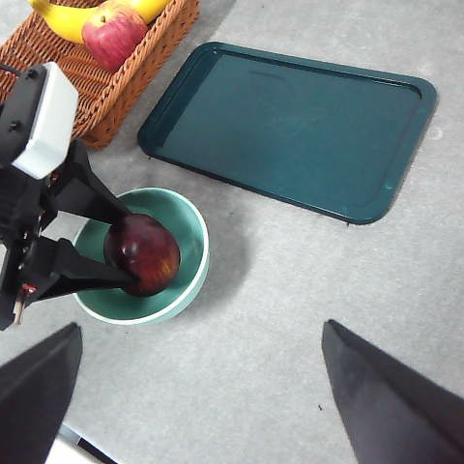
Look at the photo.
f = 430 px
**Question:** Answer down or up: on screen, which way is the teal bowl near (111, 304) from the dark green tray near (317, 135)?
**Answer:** down

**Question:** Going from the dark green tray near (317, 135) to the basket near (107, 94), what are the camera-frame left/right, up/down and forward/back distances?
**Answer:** left: 20.5 centimeters, then up: 4.5 centimeters, then forward: 1.8 centimeters

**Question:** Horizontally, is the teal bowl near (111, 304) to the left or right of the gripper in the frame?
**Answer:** left

